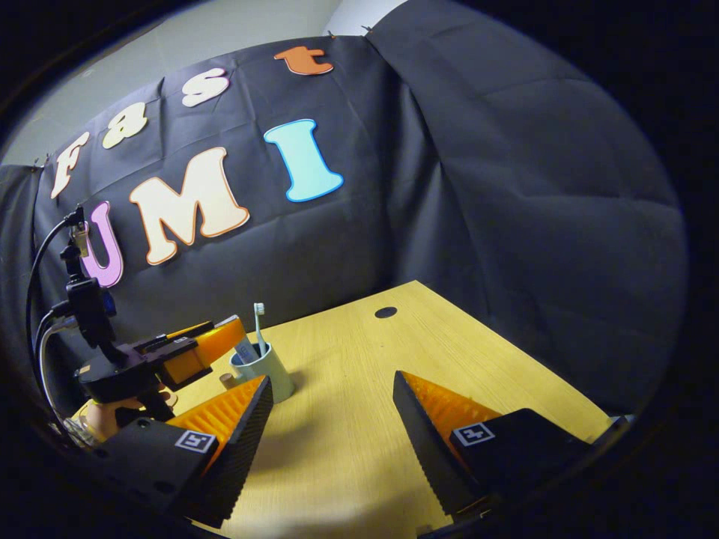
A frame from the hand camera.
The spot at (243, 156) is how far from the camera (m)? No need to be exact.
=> 0.61 meters
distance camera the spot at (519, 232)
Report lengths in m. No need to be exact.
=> 0.59 meters
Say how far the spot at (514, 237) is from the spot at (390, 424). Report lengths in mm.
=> 660 millimeters
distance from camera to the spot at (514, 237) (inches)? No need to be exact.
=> 24 inches
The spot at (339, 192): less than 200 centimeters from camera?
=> Yes
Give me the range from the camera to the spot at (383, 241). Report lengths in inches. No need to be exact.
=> 29 inches
